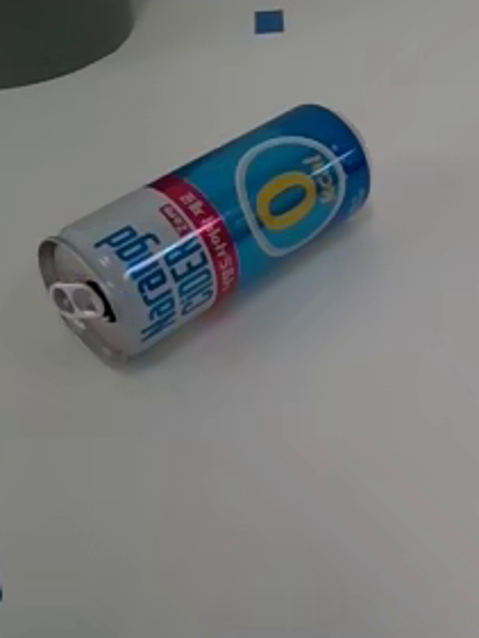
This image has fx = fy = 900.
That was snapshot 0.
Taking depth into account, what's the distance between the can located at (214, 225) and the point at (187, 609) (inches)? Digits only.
5.4
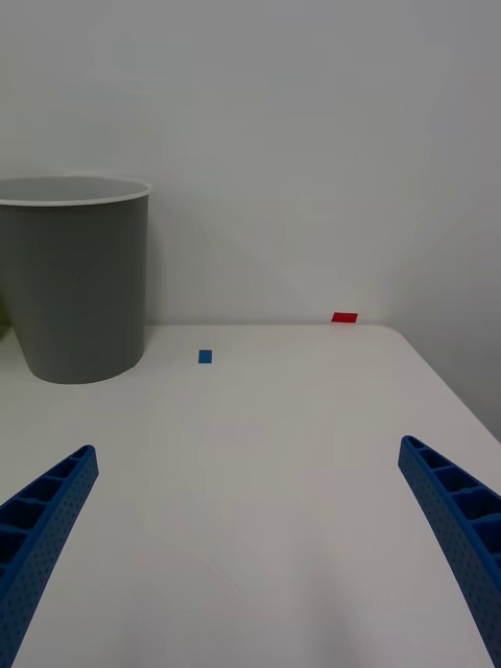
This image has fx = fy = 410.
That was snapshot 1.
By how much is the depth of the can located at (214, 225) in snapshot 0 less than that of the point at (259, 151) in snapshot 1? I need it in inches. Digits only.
9.7
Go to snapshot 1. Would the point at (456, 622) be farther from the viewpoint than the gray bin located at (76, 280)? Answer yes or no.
no
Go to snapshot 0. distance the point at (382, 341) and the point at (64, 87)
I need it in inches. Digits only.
11.4
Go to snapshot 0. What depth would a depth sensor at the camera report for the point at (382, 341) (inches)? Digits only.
13.2
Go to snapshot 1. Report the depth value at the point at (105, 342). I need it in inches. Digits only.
20.1
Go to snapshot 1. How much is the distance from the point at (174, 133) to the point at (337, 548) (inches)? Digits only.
20.9
